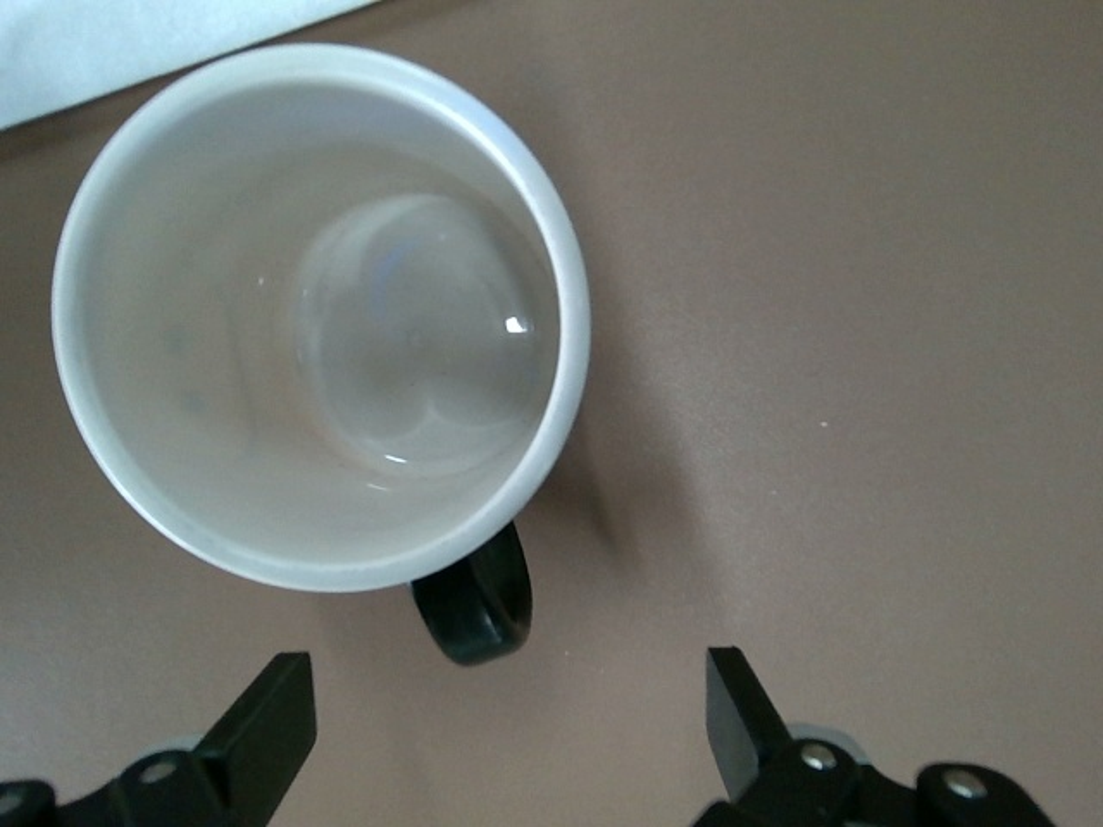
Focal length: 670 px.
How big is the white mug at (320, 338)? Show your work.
Real size ≈ 9.7 cm
Endpoints: (316, 590), (326, 45)
Apparent size = √((326 - 316)² + (590 - 45)²) = 545 px
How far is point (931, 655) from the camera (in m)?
0.207
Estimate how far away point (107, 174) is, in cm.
11.6
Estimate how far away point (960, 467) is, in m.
0.202
